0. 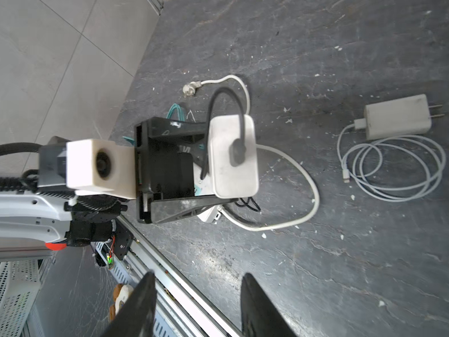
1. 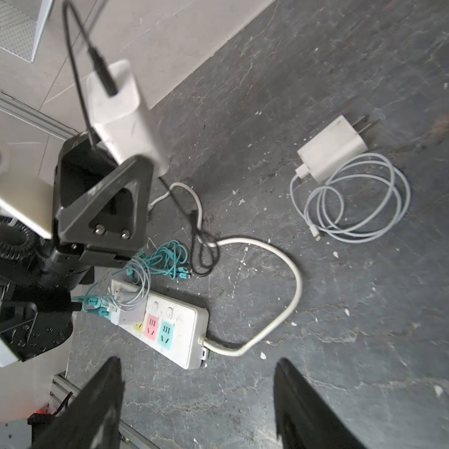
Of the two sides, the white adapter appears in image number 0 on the right.
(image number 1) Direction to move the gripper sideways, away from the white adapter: right.
